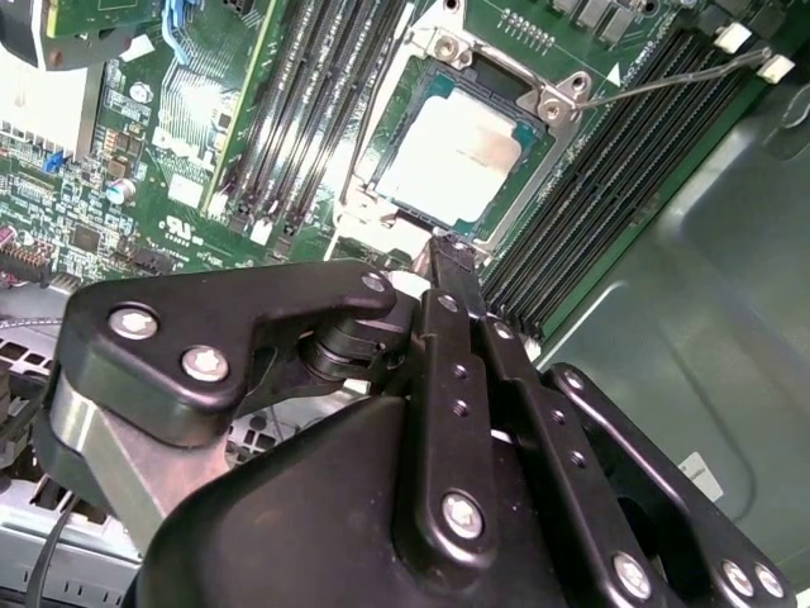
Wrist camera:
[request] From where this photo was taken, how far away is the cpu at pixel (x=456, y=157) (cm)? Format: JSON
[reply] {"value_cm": 19.6}
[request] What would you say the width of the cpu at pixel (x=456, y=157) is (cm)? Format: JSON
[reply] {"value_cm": 4.3}
